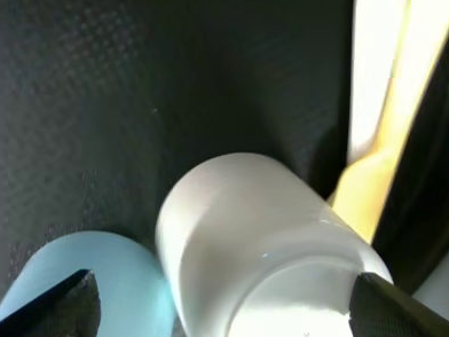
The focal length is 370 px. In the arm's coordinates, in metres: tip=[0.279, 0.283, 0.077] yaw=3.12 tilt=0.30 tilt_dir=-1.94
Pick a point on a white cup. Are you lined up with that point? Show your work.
White cup: pixel (261, 259)
Where the gripper would land: (223, 290)
Error right in the picture ≈ 0.009 m
Error up in the picture ≈ 0.009 m
Picture right, in the arm's axes = (cos(yaw), sin(yaw)) = (cos(3.12), sin(3.12)) = (-1.000, 0.022)
Picture up, in the arm's axes = (-sin(yaw), cos(yaw)) = (-0.022, -1.000)
Move = error right × picture right + error up × picture up = 0.009 × (-1.000, 0.022) + 0.009 × (-0.022, -1.000) = (-0.009, -0.009) m
Target = tip + move = (0.279, 0.283) + (-0.009, -0.009) = (0.270, 0.274) m
Distance to move = √((-0.009)² + (-0.009)²) = 0.013 m
Lined up (within 0.02 m)? 0.013 < 0.02, so yes
